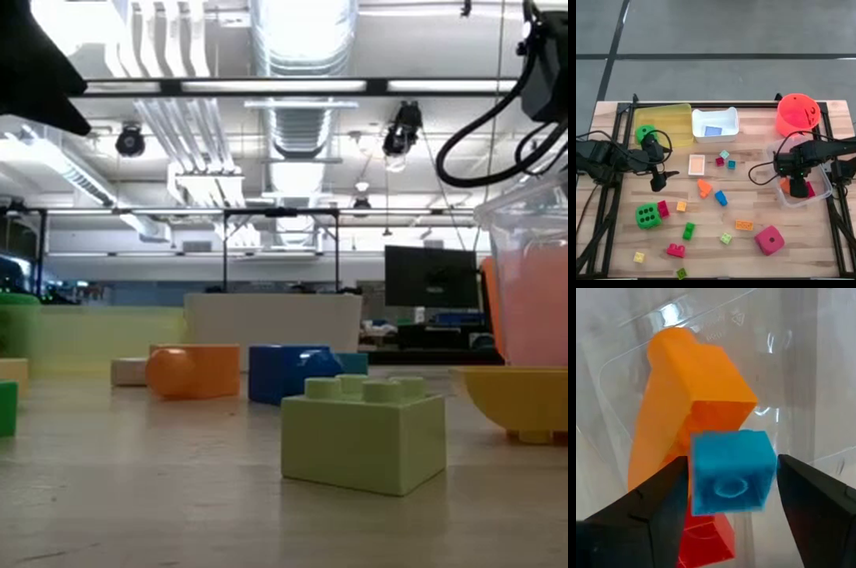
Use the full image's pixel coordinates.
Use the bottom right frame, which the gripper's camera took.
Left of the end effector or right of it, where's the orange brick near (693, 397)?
Left for the orange brick near (693, 397).

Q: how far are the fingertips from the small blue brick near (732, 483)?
It's 0.7 in.

